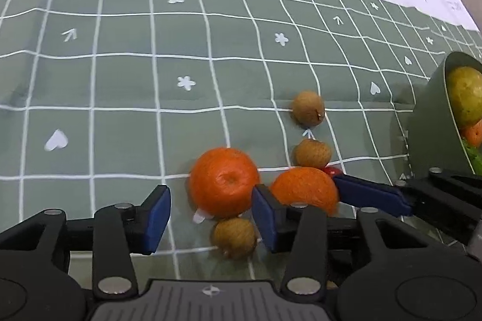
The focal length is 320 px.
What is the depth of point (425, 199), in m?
0.142
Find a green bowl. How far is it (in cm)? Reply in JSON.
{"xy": [435, 143], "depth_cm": 21.4}
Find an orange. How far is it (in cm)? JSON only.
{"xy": [224, 177], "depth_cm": 18.1}
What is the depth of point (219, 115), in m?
0.239
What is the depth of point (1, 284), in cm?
5.2
